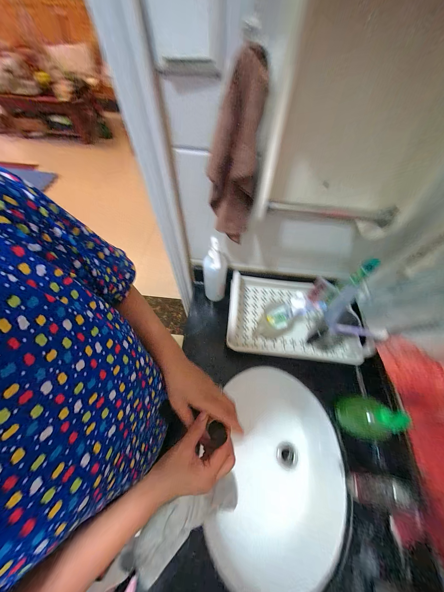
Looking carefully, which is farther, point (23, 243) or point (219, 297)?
point (219, 297)

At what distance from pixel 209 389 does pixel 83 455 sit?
0.178 metres

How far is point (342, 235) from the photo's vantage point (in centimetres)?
42.5

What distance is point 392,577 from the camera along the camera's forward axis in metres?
0.340

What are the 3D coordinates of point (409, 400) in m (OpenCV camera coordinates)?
(0.352, 0.196, 0.357)

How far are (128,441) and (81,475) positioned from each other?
0.066 m

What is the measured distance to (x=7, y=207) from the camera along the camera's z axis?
16.7 centimetres

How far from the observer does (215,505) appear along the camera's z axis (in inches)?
15.44

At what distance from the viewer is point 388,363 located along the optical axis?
385mm

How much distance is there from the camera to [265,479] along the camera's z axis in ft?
1.757

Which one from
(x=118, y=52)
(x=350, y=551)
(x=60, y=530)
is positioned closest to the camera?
(x=60, y=530)

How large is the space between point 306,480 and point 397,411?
331 millimetres

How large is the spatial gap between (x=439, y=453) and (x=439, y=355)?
15.6 centimetres

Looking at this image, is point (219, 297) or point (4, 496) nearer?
point (4, 496)

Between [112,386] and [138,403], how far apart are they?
0.191 feet

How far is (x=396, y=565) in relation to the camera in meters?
0.343

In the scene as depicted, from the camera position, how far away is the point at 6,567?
14.6 centimetres

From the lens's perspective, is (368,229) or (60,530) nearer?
(60,530)

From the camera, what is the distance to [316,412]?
1.825ft

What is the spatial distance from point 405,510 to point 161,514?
0.441 metres

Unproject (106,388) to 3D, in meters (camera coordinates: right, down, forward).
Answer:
(-0.134, 0.108, 0.220)

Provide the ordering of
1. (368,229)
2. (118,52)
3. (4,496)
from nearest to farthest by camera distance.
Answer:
1. (4,496)
2. (118,52)
3. (368,229)

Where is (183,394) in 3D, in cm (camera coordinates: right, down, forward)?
(-6.3, 16.1, 31.1)
